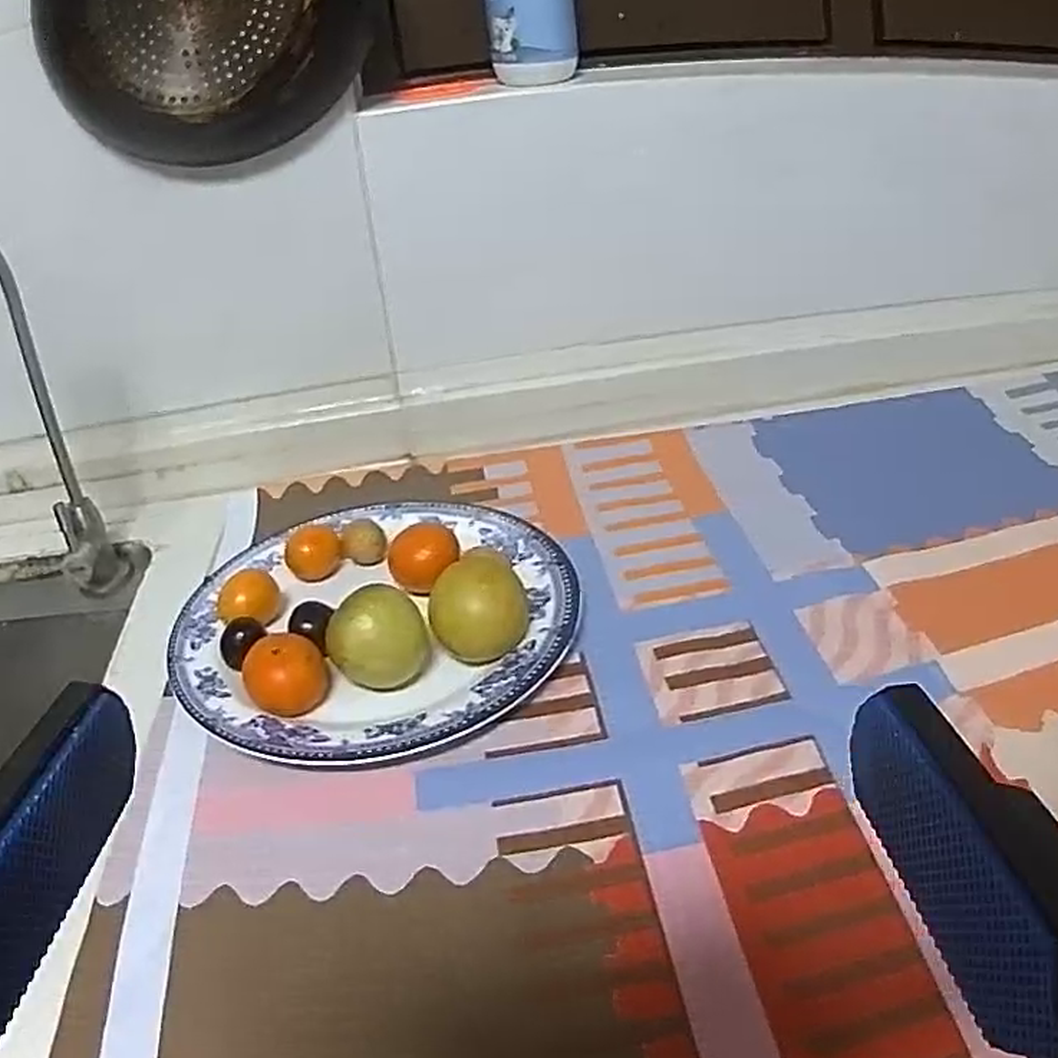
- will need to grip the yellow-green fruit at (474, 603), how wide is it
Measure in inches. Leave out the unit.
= 1.8
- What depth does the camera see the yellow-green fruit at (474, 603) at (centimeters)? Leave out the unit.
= 40.3
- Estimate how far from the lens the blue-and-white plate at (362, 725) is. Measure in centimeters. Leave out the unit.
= 38.3
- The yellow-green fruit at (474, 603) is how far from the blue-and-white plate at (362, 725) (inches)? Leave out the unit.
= 3.0
